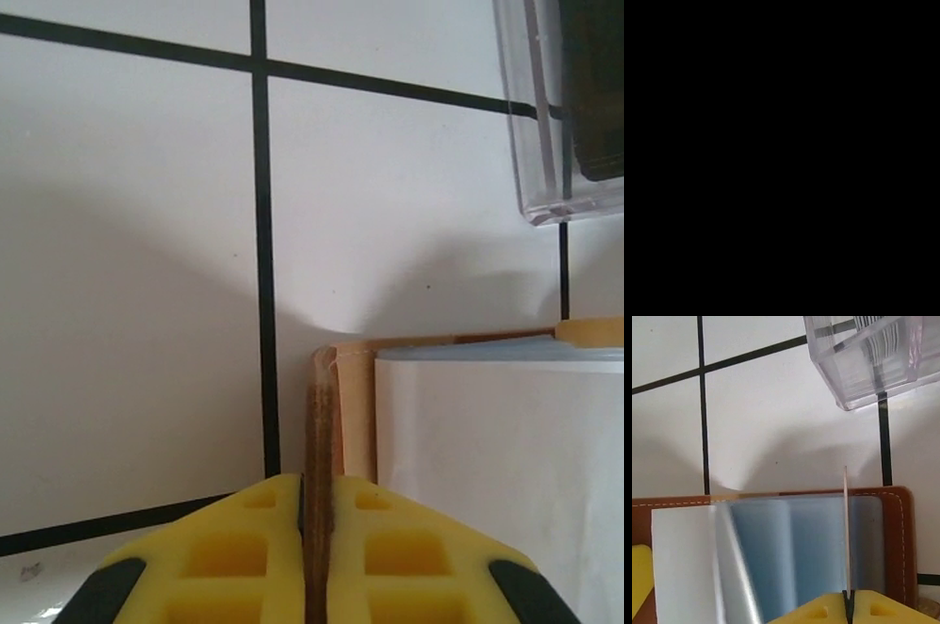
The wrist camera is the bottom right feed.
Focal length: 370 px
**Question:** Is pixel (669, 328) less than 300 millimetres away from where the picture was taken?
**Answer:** yes

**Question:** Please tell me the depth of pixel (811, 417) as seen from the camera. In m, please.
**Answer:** Maybe 0.160 metres.

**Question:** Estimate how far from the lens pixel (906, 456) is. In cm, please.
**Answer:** That's 13.3 centimetres.

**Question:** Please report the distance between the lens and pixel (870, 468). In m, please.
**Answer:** That's 0.142 metres.

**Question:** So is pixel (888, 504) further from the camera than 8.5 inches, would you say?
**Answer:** no

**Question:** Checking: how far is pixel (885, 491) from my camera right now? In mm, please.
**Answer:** Roughly 136 millimetres from the viewpoint.

